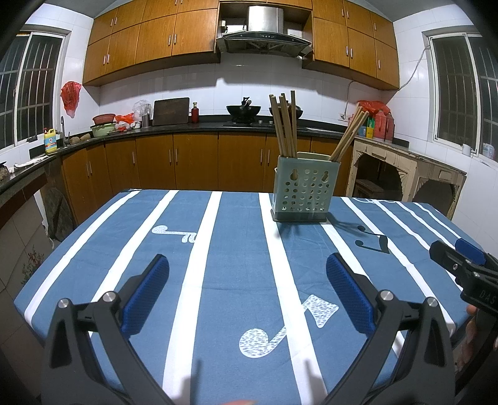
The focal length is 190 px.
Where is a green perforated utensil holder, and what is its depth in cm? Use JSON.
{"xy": [305, 179], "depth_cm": 37.2}
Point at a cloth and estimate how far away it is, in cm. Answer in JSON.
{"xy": [248, 316], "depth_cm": 20.2}
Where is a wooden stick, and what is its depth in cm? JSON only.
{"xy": [275, 114], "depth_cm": 28.7}
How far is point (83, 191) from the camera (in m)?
1.17
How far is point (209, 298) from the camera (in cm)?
22.3
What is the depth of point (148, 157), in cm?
147.4
